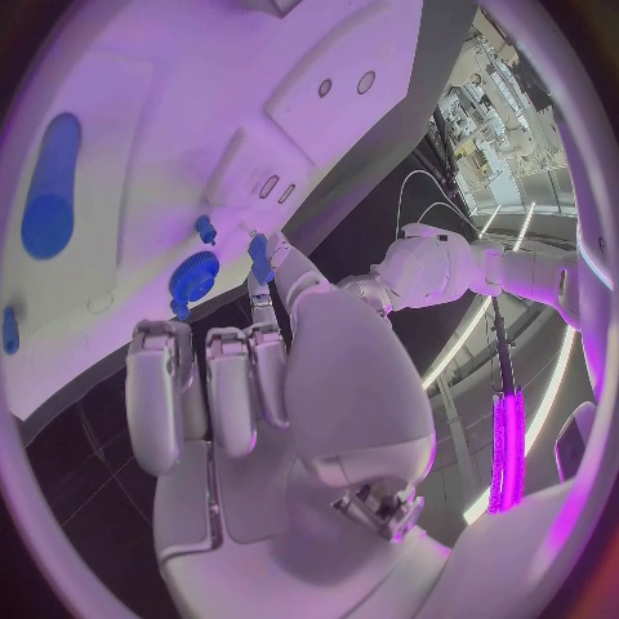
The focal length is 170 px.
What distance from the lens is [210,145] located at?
78 millimetres

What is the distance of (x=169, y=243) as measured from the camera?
11.0 centimetres

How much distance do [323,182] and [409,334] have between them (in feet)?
3.667

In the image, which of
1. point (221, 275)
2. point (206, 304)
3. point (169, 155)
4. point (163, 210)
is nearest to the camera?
point (169, 155)

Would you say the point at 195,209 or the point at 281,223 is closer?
the point at 195,209

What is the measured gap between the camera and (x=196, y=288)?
16.2cm

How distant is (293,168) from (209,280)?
0.422 feet

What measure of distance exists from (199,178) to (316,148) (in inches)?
4.57

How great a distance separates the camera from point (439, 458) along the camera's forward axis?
1722 millimetres

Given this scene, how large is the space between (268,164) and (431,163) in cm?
72.2

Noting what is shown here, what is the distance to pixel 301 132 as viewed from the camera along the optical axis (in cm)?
11.2

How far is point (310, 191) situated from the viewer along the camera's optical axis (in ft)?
0.753

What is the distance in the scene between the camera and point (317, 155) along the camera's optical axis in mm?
158

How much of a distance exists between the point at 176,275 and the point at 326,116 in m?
0.180

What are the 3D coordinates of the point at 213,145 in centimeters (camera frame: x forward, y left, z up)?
(7.9, 5.5, 8.0)

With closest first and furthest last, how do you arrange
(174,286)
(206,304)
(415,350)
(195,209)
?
(195,209)
(174,286)
(206,304)
(415,350)

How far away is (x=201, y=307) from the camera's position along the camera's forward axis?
27.1 centimetres

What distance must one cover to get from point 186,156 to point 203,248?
0.092 m

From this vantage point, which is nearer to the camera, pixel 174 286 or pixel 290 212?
pixel 174 286

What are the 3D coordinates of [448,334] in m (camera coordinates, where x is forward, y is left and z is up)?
(1.049, -1.098, -0.157)

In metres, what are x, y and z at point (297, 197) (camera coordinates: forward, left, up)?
(0.209, 0.009, 0.116)

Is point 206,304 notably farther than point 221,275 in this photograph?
Yes

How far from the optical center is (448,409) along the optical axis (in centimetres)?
173.5
